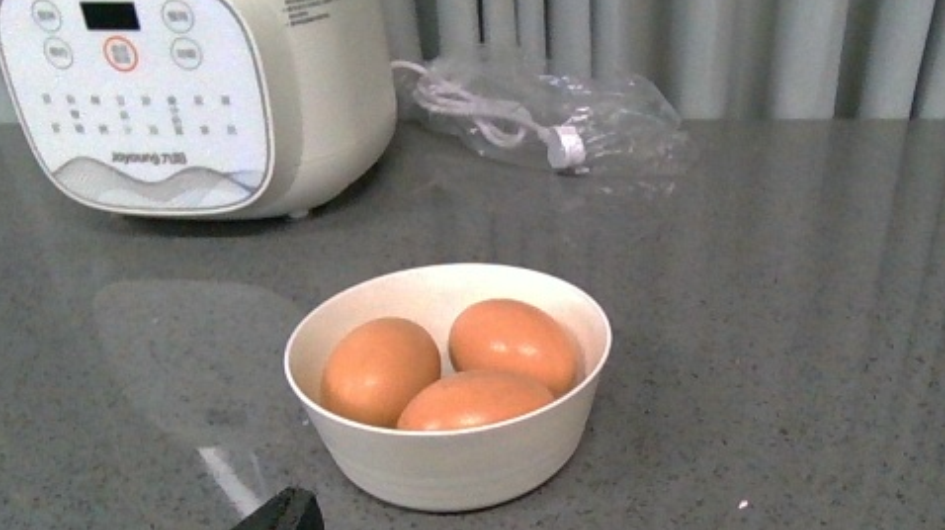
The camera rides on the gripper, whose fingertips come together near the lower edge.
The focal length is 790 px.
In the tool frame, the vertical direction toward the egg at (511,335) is down.
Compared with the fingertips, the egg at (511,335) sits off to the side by 1.1 inches left.
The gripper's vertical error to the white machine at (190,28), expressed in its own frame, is 0.2 inches up.
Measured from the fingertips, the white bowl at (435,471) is 6.2 inches away.
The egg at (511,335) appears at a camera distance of 11.7 inches.
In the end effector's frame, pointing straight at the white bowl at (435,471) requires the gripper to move down.
